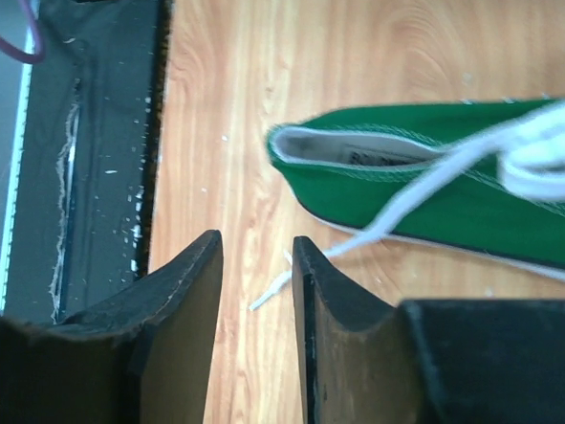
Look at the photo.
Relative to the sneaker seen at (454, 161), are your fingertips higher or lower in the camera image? lower
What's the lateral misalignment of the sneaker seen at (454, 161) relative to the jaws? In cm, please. right: 8.1 centimeters
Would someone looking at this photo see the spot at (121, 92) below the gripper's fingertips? no
